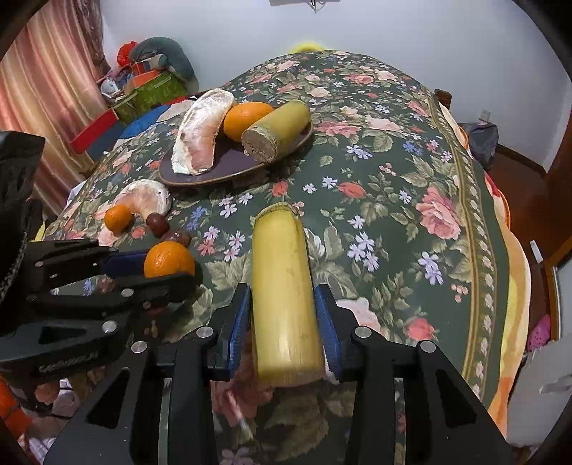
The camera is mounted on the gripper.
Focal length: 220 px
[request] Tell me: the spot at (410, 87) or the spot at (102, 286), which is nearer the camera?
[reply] spot at (102, 286)
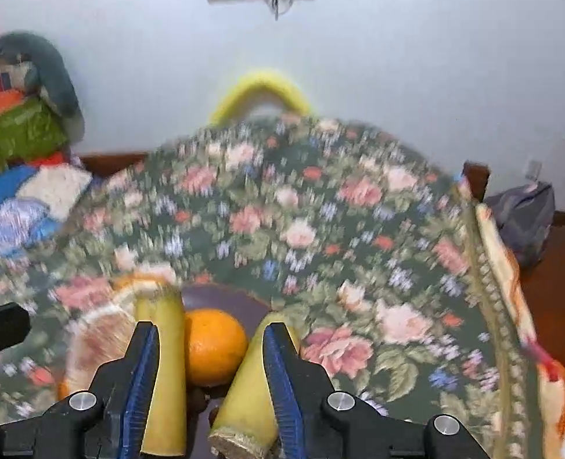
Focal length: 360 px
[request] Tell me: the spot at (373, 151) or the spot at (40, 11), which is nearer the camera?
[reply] spot at (373, 151)
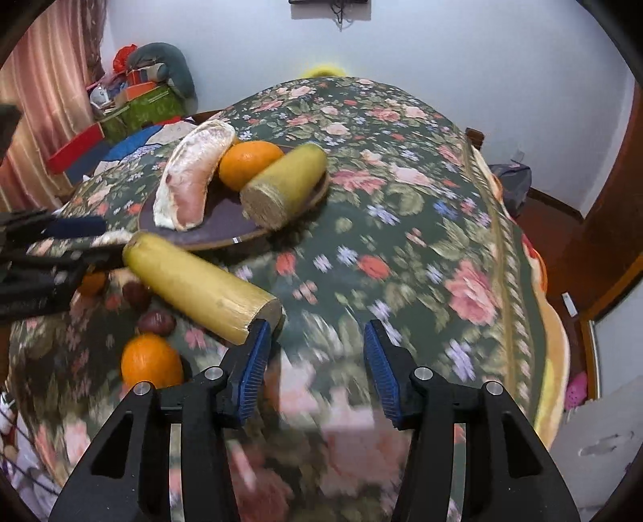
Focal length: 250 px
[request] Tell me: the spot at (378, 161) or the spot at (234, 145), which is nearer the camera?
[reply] spot at (234, 145)
